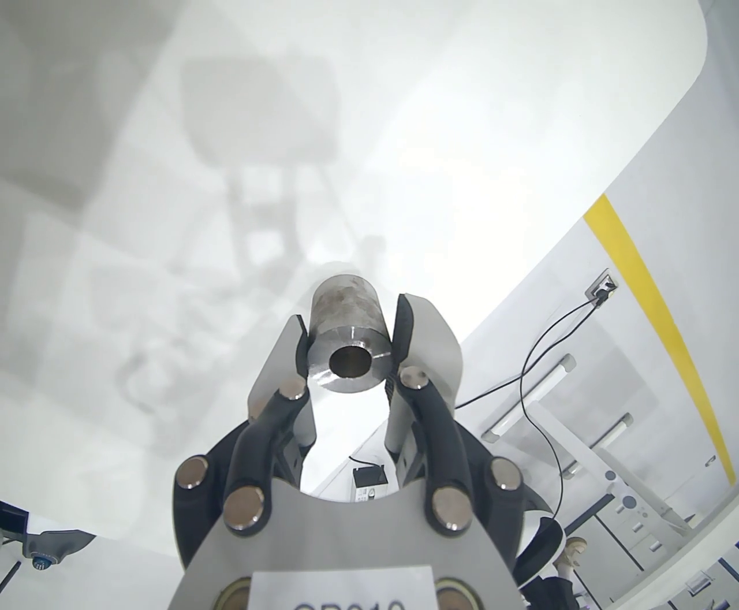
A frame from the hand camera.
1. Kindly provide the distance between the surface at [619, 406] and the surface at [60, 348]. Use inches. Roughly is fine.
75 inches
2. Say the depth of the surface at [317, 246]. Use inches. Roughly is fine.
6 inches
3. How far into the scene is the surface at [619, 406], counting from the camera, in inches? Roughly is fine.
51 inches
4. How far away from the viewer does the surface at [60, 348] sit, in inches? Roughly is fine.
6 inches
